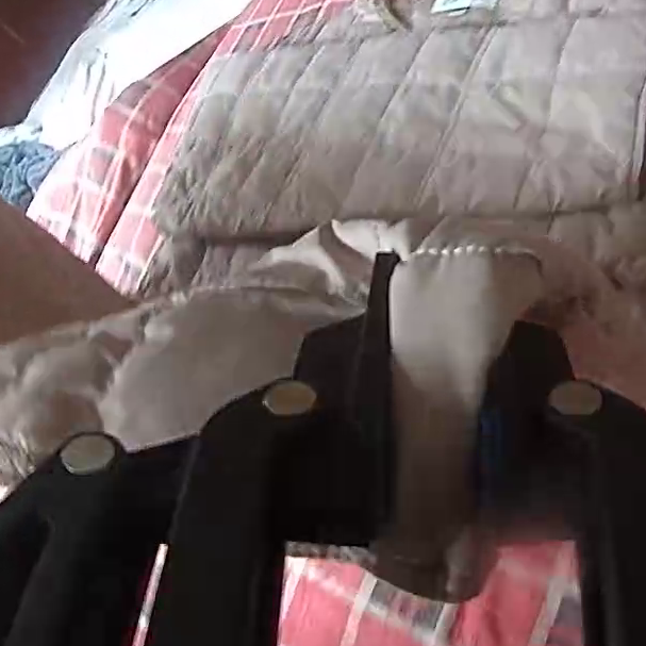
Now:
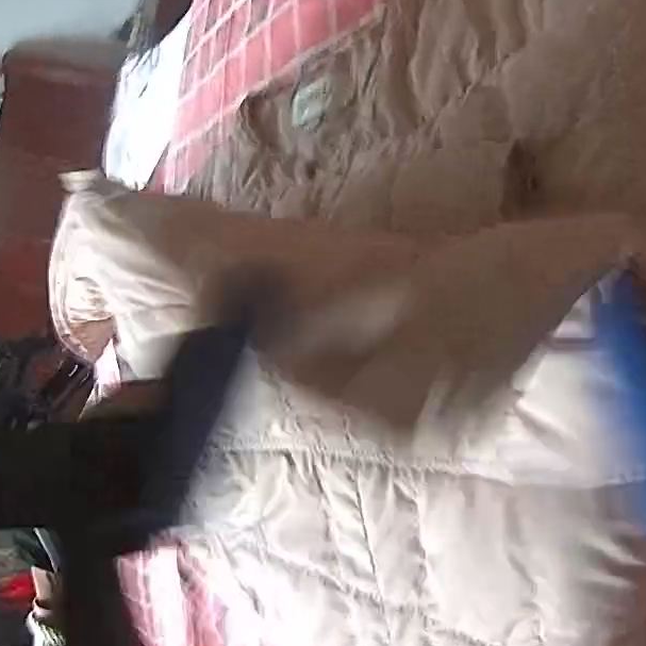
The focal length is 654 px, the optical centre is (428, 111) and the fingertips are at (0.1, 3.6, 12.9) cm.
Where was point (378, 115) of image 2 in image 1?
[533, 11]
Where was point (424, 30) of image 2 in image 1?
out of view
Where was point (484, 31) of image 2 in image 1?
out of view
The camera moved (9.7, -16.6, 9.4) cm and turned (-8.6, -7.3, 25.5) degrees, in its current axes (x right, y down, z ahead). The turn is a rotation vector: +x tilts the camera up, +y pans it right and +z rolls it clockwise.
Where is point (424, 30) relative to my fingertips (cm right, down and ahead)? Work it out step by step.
Match in image 1: out of view, so can't triangulate
Depth by eye: about 28.9 cm
Right of the camera = (x - centre x) * depth / focal length = (424 - 428) * 28.9 / 654 = -0.2 cm
Down from the camera = (y - centre y) * depth / focal length = (30 - 111) * 28.9 / 654 = -3.6 cm
From the fingertips = (right, down, depth) - fingertips = (-0.2, -3.6, 28.9) - (0.1, 3.6, 12.9) = (-0.3, -7.2, 16.0) cm
Would closing now pinch that exact spot? no
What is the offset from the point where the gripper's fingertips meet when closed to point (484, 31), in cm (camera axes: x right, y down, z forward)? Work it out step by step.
Match in image 1: out of view, so can't triangulate
Depth by eye: about 25.5 cm
Right of the camera = (x - centre x) * depth / focal length = (484 - 428) * 25.5 / 654 = 2.2 cm
Down from the camera = (y - centre y) * depth / focal length = (31 - 111) * 25.5 / 654 = -3.1 cm
From the fingertips = (right, down, depth) - fingertips = (2.2, -3.1, 25.5) - (0.1, 3.6, 12.9) = (2.1, -6.7, 12.6) cm
Would closing now pinch that exact spot? no
